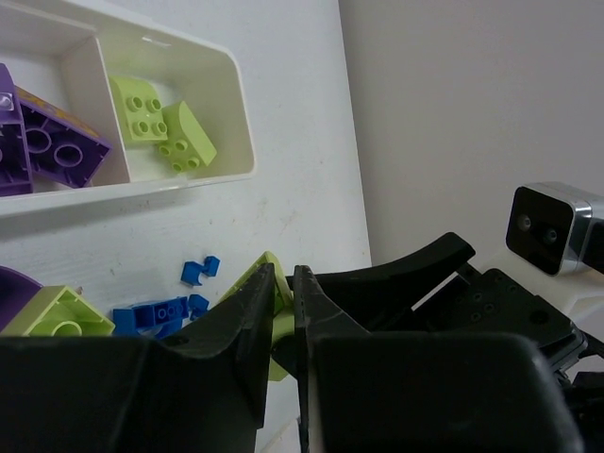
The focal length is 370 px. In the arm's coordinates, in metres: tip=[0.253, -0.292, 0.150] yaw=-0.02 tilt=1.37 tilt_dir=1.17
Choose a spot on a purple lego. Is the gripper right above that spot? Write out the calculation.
Purple lego: pixel (68, 151)
Spot straight below the gripper: (78, 290)
Offset right in the picture ≈ -0.033 m
Offset up in the picture ≈ 0.069 m
Picture right, in the arm's axes = (cos(yaw), sin(yaw)) = (cos(-0.02), sin(-0.02)) = (1.000, -0.020)
Picture up, in the arm's axes = (-sin(yaw), cos(yaw)) = (0.020, 1.000)
Move = offset right * picture right + offset up * picture up = -0.033 * (1.000, -0.020) + 0.069 * (0.020, 1.000) = (-0.032, 0.070) m
New position = tip + move = (0.253, -0.292) + (-0.032, 0.070) = (0.221, -0.222) m
Length of the move = sqrt((-0.032)^2 + 0.070^2) = 0.077 m
Lined up (within 0.02 m)? 0.077 >= 0.02, so no
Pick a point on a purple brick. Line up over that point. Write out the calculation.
Purple brick: pixel (17, 288)
Spot straight below the gripper: (78, 290)
Offset right in the picture ≈ -0.046 m
Offset up in the picture ≈ -0.005 m
Picture right, in the arm's axes = (cos(yaw), sin(yaw)) = (cos(-0.02), sin(-0.02)) = (1.000, -0.020)
Picture up, in the arm's axes = (-sin(yaw), cos(yaw)) = (0.020, 1.000)
Move = offset right * picture right + offset up * picture up = -0.046 * (1.000, -0.020) + (-0.005) * (0.020, 1.000) = (-0.046, -0.004) m
New position = tip + move = (0.253, -0.292) + (-0.046, -0.004) = (0.207, -0.296) m
Length of the move = sqrt((-0.046)^2 + (-0.004)^2) = 0.046 m
Lined up already (within 0.02 m)? 0.046 >= 0.02, so no
